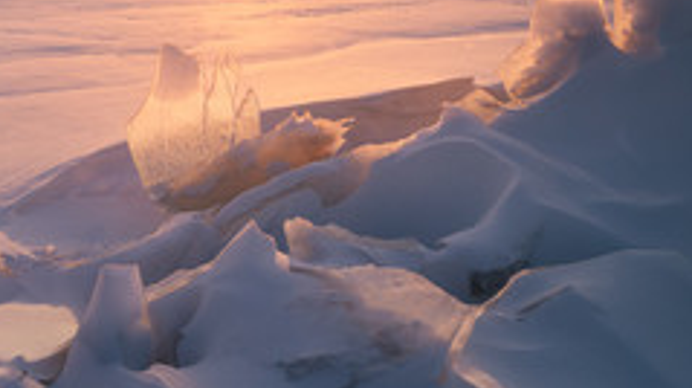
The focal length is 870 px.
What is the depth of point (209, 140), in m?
2.05
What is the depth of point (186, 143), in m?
2.03
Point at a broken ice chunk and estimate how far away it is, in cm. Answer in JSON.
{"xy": [215, 134], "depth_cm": 205.4}
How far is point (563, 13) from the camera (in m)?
2.15
